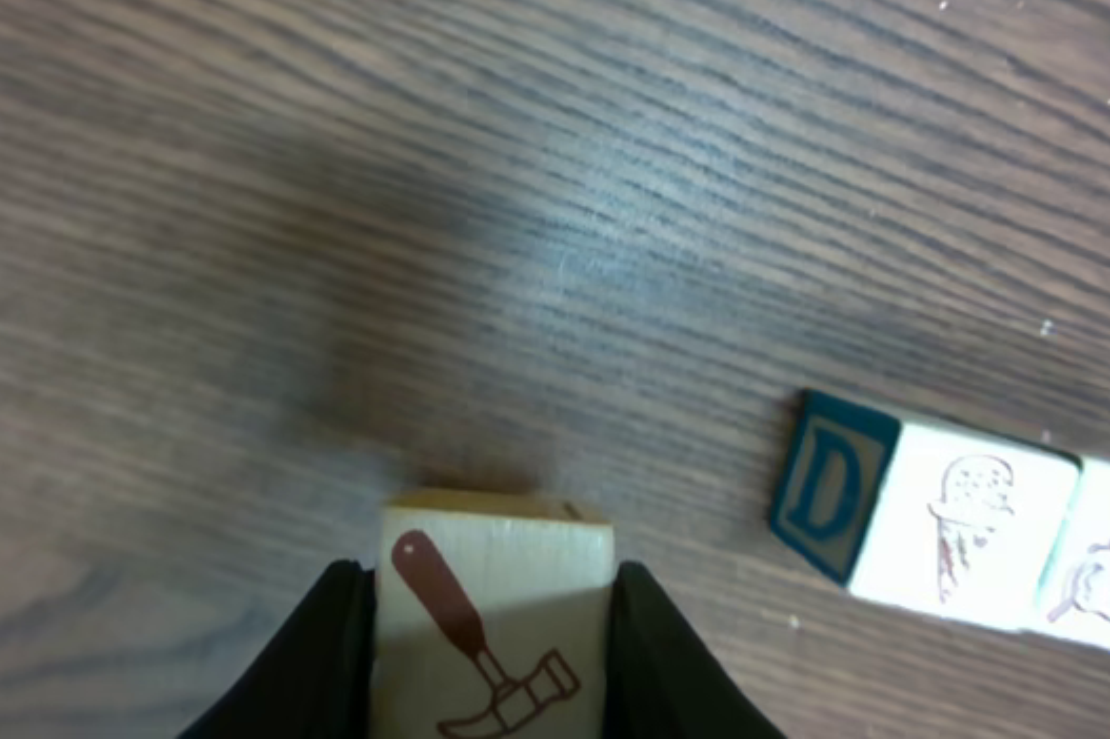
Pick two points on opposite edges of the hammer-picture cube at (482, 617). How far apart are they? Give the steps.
Real span ≈ 2.7 cm
Opposite edges: (377, 612), (604, 624)
Span in pixels = √((604 - 377)² + (624 - 612)²) = 227 px
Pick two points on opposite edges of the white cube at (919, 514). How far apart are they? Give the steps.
Real span ≈ 3.0 cm
Opposite edges: (894, 604), (945, 422)
Span in pixels = √((945 - 894)² + (604 - 422)²) = 189 px
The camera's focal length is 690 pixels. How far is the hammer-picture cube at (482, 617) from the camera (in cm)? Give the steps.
Depth = focal length · real span / span in pixels = 690 · 2.7 / 227 = 8.2 cm
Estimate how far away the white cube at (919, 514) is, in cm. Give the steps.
Depth = focal length · real span / span in pixels = 690 · 3.0 / 189 = 11.0 cm
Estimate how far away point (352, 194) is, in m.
0.126
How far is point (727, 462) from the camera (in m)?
0.135
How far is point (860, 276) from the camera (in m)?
0.131
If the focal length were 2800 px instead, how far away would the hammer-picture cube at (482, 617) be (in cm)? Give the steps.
Depth = focal length · real span / span in pixels = 2800 · 2.7 / 227 = 33.3 cm
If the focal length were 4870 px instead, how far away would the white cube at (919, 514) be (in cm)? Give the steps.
Depth = focal length · real span / span in pixels = 4870 · 3.0 / 189 = 77.3 cm
